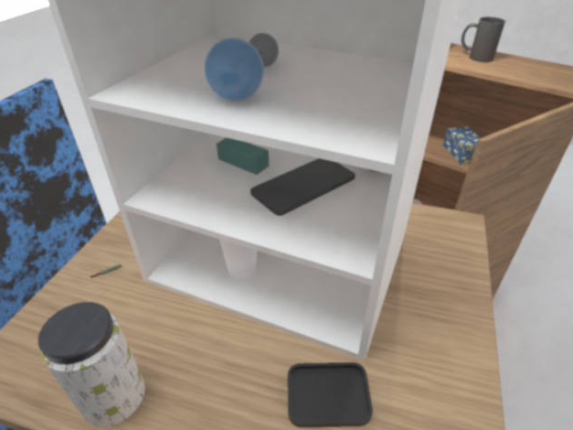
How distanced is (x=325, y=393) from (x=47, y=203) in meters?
0.835

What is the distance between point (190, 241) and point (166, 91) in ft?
1.054

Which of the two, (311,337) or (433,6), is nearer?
(433,6)

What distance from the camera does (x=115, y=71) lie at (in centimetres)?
51.7

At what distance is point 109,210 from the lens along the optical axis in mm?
2152

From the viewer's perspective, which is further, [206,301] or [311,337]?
[206,301]

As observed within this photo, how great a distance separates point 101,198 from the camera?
7.344 feet

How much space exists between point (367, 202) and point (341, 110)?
0.552ft

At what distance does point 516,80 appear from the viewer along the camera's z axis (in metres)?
1.098

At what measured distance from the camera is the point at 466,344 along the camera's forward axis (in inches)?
23.38

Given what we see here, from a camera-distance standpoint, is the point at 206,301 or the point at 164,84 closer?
the point at 164,84

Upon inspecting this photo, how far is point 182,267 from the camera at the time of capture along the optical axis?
2.312 ft

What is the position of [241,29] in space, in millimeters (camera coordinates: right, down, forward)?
(-71, -296, 663)

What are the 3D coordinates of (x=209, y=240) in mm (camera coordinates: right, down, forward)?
(-141, 47, 758)

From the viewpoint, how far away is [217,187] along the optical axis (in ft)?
2.029

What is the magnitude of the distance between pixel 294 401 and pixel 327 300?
168mm

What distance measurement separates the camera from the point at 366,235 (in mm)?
532
